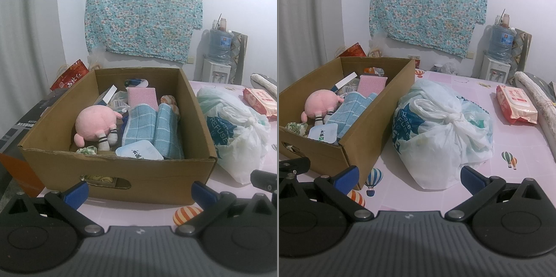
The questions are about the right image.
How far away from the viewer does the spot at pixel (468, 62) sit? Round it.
The spot at pixel (468, 62) sits about 166 cm away.
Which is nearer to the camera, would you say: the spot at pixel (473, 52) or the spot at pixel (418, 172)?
The nearer one is the spot at pixel (418, 172).
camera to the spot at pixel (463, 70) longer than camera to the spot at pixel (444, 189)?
Yes.
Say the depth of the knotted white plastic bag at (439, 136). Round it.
28 cm, roughly.
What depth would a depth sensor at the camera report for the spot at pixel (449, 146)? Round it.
Approximately 28 cm.
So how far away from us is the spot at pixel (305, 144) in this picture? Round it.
21 cm, roughly.
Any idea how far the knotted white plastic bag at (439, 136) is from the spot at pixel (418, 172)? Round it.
They're about 7 cm apart.
